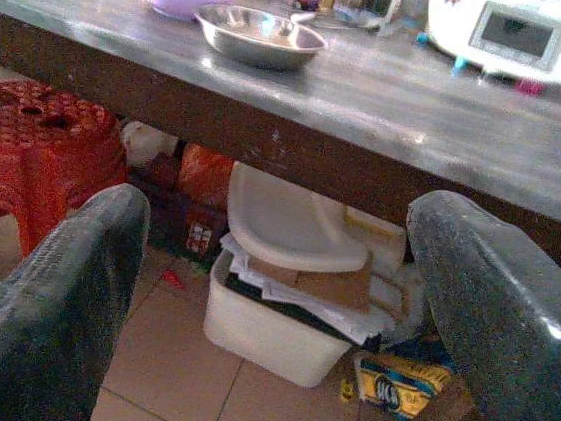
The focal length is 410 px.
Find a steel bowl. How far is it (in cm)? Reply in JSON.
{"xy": [252, 27], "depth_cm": 45.8}
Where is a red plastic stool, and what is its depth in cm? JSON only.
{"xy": [23, 148], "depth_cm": 61.8}
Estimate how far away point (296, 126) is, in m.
0.356
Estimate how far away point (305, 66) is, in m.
0.442
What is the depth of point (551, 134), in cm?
45.0
